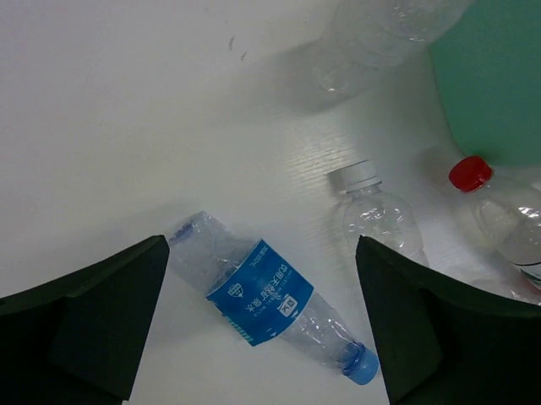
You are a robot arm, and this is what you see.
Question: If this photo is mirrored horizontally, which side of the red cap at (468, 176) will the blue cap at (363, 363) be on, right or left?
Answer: Right.

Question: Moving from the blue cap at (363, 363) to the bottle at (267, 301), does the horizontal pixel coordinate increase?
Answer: No.

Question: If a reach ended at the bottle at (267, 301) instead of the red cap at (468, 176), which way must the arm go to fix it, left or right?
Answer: Right.

